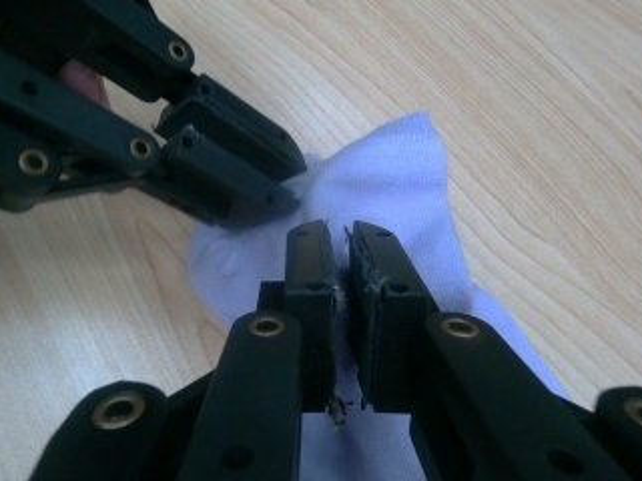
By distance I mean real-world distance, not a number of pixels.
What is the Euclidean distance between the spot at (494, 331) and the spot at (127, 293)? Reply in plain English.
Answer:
Around 132 millimetres, point to point.
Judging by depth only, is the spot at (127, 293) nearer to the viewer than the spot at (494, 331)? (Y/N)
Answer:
N
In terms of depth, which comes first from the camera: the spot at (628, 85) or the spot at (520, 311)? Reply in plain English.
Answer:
the spot at (520, 311)
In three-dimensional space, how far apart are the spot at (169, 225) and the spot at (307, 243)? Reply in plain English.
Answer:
It comes to 99 millimetres.
